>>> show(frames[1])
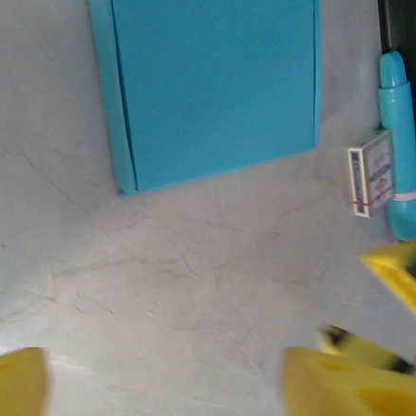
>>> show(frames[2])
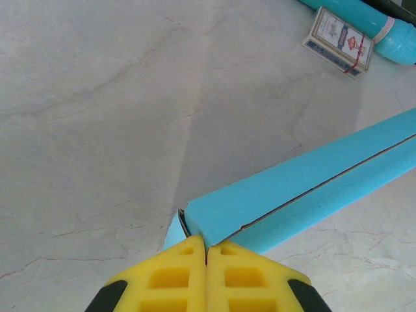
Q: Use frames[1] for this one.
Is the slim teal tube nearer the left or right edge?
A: Right
